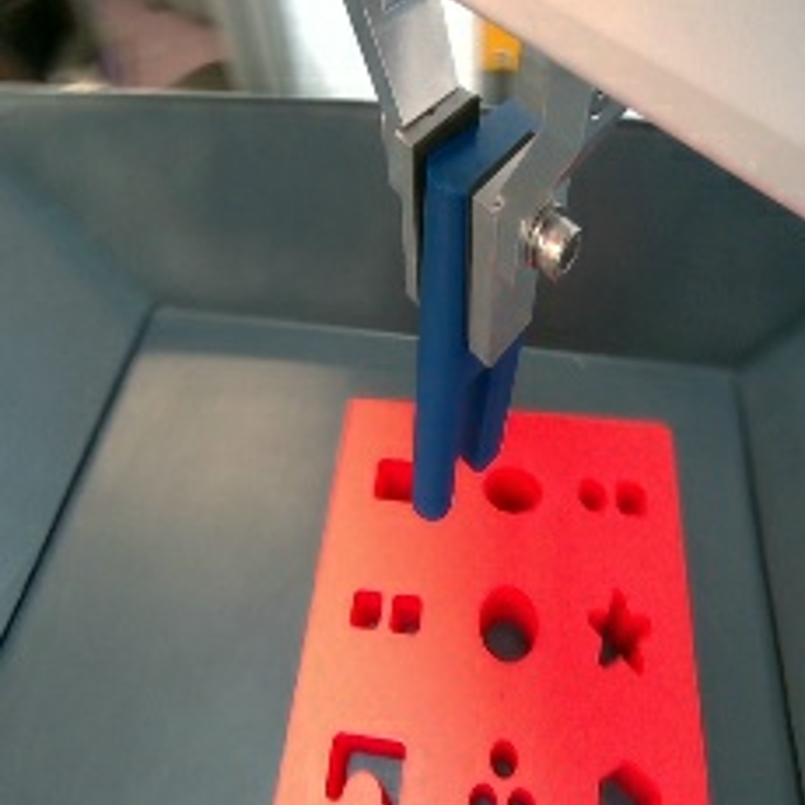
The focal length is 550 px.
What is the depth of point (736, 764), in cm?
33.4
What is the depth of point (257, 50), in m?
0.447
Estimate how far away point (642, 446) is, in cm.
37.7
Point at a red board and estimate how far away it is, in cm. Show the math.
Pixel: (512, 677)
Edges: (309, 631), (691, 631)
Apparent size = 691 - 309 = 382 px
Actual size ≈ 22.8 cm
Depth = focal length * actual size / apparent size = 550 * 22.8 / 382 = 32.8 cm
